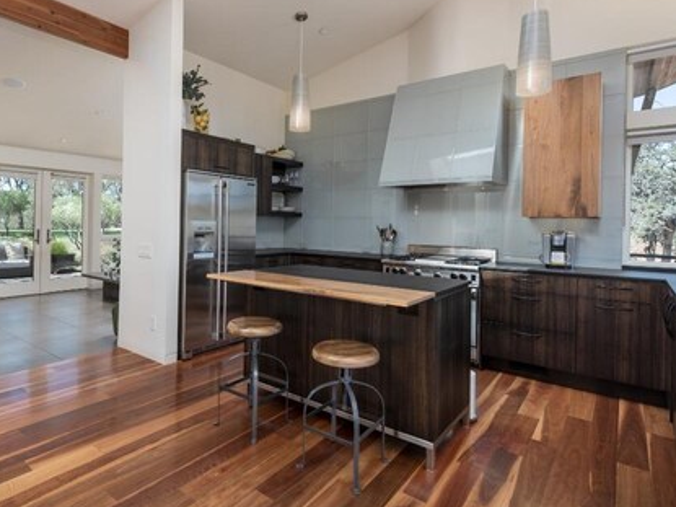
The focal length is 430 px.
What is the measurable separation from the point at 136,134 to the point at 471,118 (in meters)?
3.18

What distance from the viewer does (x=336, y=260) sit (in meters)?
4.96

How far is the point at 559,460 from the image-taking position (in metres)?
2.53

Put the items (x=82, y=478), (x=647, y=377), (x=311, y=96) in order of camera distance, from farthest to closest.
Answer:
(x=311, y=96)
(x=647, y=377)
(x=82, y=478)

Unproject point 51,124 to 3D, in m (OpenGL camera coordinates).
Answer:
(-4.17, 1.87, -5.58)

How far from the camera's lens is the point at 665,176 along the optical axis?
157 inches

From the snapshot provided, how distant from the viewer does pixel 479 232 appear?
453cm

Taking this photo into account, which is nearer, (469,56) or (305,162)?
(469,56)

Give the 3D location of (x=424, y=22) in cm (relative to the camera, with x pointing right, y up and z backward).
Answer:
(91, 254, -469)

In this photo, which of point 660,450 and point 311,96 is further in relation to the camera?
point 311,96

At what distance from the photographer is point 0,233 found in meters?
6.26

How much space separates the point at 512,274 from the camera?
3820 millimetres

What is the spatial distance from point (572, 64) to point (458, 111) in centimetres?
101

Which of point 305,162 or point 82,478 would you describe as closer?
point 82,478

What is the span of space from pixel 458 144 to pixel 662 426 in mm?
2560

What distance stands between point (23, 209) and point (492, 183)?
712 cm

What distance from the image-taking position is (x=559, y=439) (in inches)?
110

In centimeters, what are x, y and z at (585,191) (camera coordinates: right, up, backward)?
(198, 52, -377)

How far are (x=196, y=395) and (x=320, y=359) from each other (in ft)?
4.46

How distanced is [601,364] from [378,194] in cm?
267

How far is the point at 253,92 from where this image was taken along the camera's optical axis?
5254 millimetres

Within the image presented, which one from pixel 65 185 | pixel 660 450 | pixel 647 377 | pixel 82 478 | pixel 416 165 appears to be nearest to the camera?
pixel 82 478

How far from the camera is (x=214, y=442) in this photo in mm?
2414
